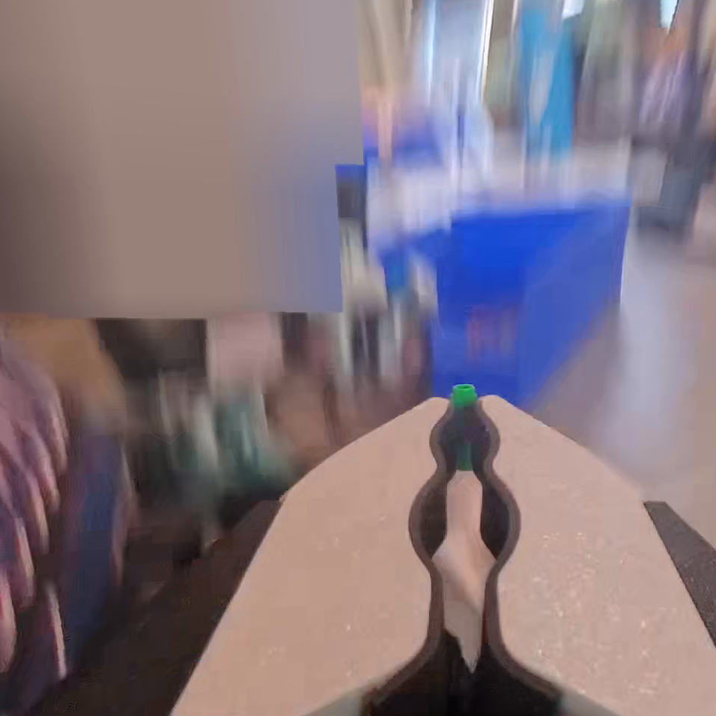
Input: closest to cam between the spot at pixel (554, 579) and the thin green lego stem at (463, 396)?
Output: the spot at pixel (554, 579)
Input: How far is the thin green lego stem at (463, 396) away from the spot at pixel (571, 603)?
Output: approximately 0.058 m
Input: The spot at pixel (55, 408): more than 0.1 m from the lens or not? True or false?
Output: true
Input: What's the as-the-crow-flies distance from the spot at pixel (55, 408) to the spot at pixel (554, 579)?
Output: approximately 0.285 m
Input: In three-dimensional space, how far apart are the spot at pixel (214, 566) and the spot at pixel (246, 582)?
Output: approximately 0.006 m
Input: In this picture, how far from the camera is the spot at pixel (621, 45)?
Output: approximately 3.273 m
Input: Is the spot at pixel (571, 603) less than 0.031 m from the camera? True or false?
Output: false
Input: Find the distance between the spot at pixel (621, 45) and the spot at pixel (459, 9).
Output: approximately 2.470 m
